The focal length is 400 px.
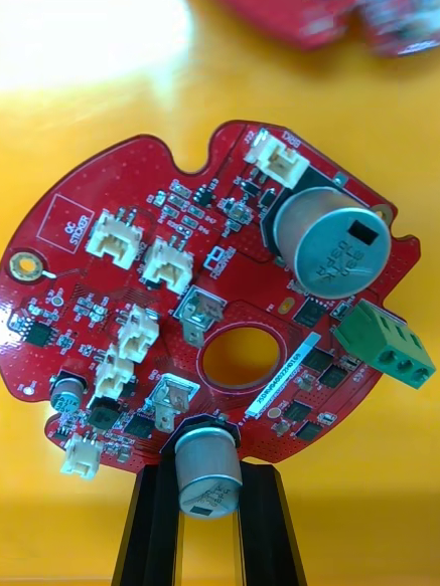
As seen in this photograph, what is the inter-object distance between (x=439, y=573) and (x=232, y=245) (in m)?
0.149

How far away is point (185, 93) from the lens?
0.090 m

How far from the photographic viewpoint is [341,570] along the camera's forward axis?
0.146m

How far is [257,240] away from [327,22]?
0.042 m

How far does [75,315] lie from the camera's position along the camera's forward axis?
0.087m

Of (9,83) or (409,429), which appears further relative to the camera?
(409,429)

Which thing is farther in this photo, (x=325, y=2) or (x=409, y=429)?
(x=409, y=429)

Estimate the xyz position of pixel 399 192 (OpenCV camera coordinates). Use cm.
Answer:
(4.4, -2.5, 9.7)

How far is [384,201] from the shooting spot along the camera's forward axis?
9.3cm

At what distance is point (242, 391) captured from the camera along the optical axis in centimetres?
10.2

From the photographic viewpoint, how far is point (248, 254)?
0.278ft

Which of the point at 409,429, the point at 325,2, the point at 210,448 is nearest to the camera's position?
the point at 325,2

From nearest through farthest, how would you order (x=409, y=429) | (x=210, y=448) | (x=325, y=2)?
1. (x=325, y=2)
2. (x=210, y=448)
3. (x=409, y=429)

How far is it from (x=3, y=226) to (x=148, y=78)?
0.052m

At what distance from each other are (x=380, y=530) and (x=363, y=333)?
0.093 meters

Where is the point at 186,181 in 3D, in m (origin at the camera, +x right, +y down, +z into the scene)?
(-0.006, -0.022, 0.076)

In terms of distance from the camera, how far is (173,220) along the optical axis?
0.262ft

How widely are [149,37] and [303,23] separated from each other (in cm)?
3.4

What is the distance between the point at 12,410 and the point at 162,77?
0.343 feet

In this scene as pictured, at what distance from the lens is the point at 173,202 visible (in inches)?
3.08

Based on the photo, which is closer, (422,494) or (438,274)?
(438,274)

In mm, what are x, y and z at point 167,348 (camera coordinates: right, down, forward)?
(-12, 13, 93)

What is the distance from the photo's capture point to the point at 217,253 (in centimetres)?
8.4
